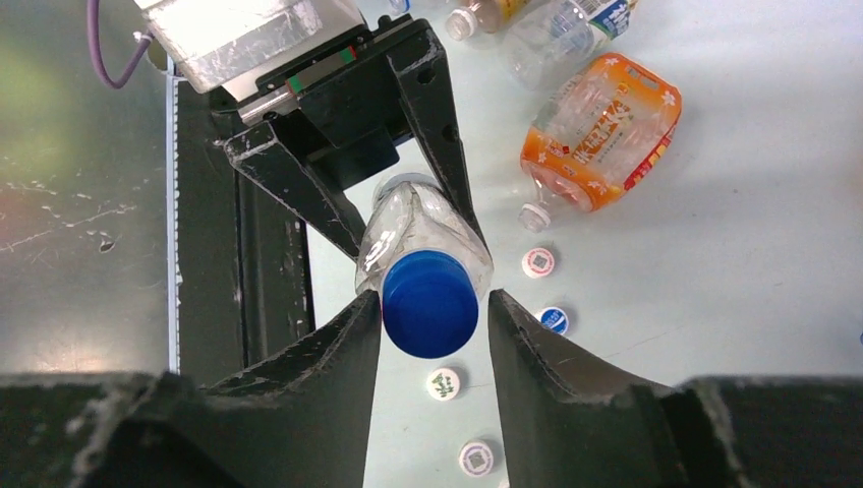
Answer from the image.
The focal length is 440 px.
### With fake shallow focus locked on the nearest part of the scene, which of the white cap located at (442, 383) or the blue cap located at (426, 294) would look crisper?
The blue cap

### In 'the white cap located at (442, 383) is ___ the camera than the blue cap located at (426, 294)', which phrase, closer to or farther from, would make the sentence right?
Farther from

